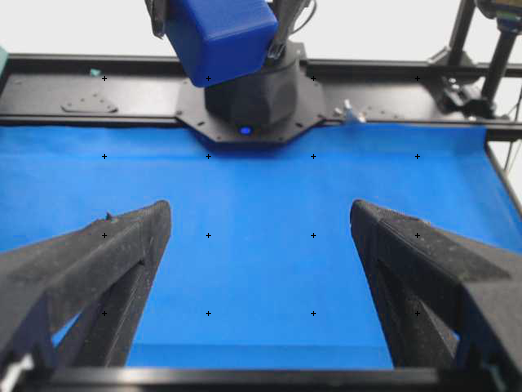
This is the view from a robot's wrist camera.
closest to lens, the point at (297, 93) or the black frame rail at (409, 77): the point at (297, 93)
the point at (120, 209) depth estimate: 0.579 m
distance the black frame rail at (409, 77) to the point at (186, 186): 0.413 m
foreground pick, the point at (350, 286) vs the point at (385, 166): the point at (350, 286)
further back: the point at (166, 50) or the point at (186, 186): the point at (166, 50)
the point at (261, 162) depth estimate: 0.641 m
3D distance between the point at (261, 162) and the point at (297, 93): 0.111 m
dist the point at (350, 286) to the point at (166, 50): 0.543 m
